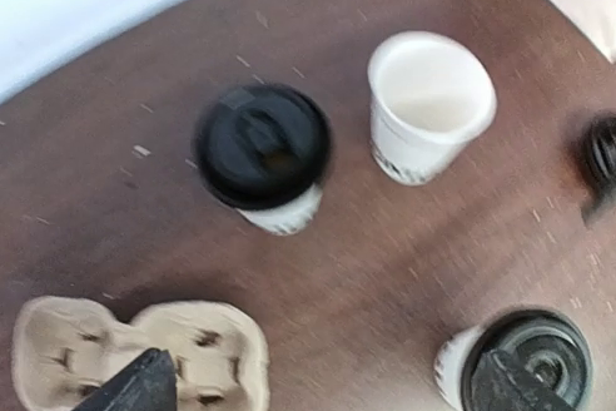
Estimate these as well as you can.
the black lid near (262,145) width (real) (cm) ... 9
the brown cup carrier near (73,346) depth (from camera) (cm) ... 30
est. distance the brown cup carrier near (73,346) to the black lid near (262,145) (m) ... 0.26
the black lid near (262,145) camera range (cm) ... 25
